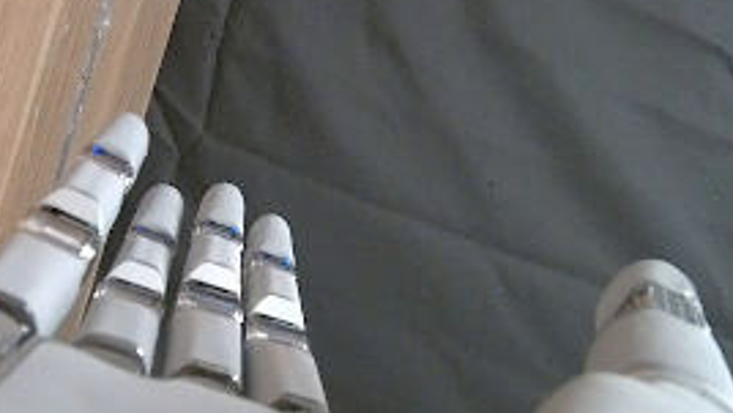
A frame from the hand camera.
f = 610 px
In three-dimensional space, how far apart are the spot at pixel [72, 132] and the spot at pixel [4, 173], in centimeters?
9.8

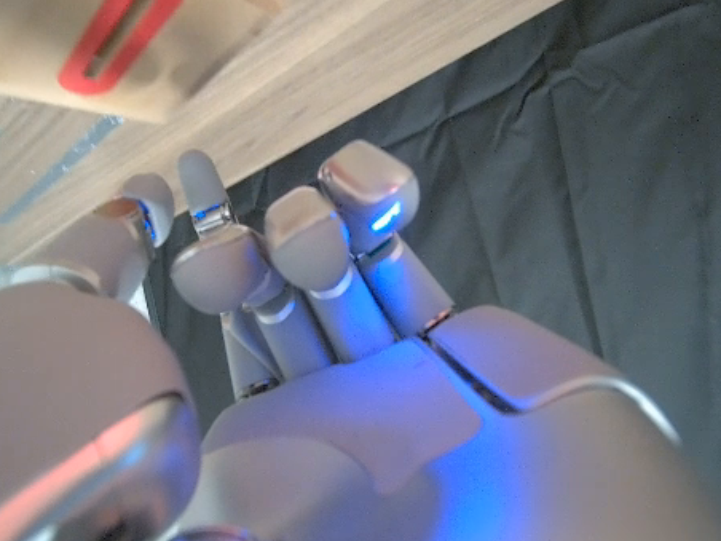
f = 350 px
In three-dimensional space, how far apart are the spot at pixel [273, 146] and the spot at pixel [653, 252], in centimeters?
45.6

